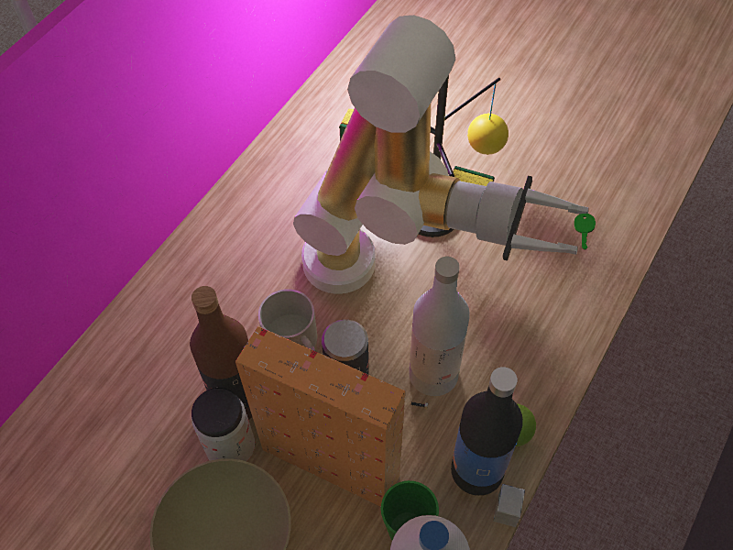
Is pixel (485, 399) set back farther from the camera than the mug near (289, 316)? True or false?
false
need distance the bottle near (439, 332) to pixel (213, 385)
31 cm
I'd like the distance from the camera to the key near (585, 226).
105 cm
